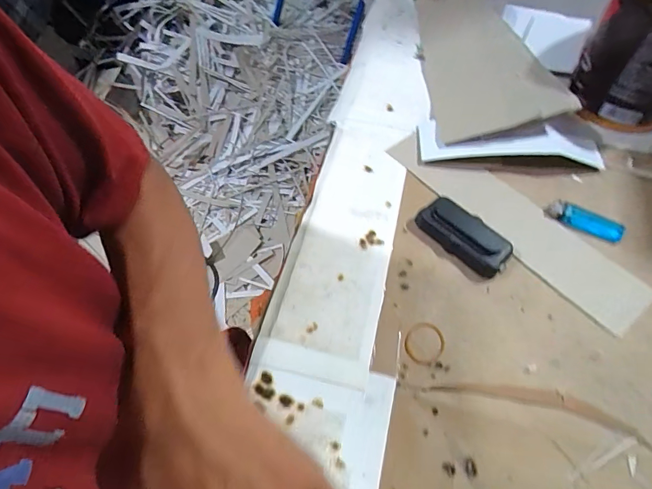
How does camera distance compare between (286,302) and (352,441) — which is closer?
(352,441)

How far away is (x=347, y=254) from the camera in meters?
0.443

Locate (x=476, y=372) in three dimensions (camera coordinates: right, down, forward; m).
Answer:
(0.142, 0.121, 0.374)

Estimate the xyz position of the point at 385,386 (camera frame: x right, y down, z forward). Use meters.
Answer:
(0.055, 0.132, 0.368)

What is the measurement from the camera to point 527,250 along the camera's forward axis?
0.449 m

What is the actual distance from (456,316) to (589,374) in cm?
13.0

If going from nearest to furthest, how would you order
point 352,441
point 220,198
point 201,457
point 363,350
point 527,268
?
point 201,457 → point 352,441 → point 363,350 → point 527,268 → point 220,198

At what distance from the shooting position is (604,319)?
0.408m

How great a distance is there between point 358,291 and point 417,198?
146mm

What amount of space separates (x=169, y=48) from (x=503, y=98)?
1.333 metres

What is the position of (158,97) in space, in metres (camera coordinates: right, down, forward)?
(-0.607, -0.530, 1.428)

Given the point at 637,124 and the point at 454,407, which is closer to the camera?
the point at 454,407

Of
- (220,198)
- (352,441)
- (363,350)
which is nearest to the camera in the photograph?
(352,441)

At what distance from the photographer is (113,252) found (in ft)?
0.940

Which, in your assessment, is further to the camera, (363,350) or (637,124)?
(637,124)

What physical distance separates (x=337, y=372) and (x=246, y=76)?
55.12 inches

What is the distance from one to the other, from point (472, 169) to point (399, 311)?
0.739 feet

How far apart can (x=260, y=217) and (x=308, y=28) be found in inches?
35.14

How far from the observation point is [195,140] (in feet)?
4.709

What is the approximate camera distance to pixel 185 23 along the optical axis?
59.84 inches

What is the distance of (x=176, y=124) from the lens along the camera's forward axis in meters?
1.429

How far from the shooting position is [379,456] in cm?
33.9

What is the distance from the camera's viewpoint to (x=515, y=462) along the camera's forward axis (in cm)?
33.9
